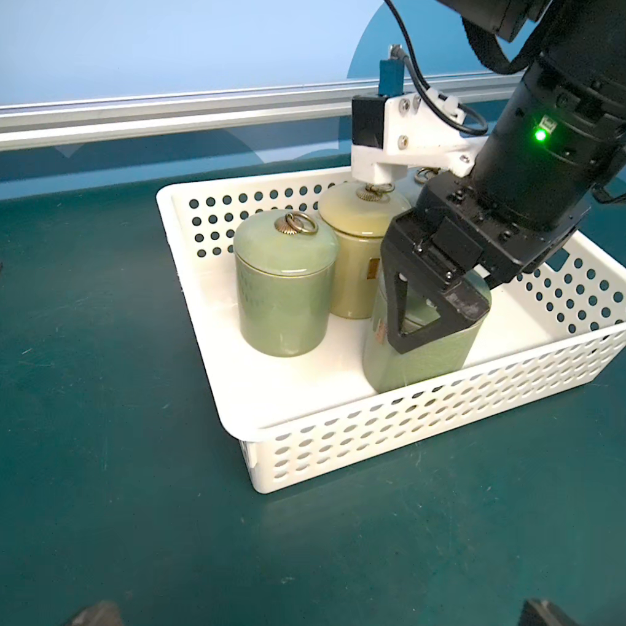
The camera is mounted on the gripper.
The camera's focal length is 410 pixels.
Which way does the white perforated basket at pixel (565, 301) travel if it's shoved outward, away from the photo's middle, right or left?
right
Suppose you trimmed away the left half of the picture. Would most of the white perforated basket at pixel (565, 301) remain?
yes
